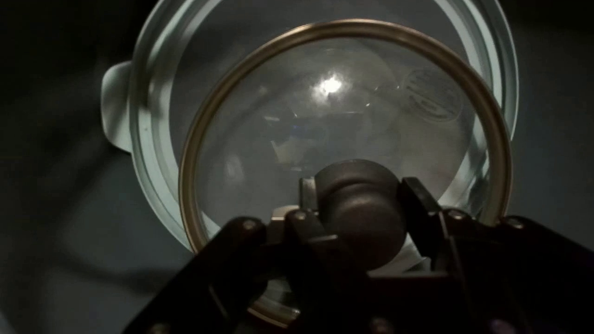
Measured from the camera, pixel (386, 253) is 0.150 m away.
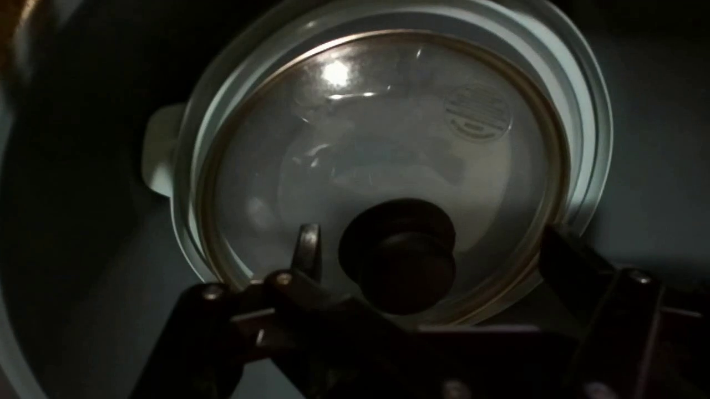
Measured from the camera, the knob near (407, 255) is 0.167 m away.
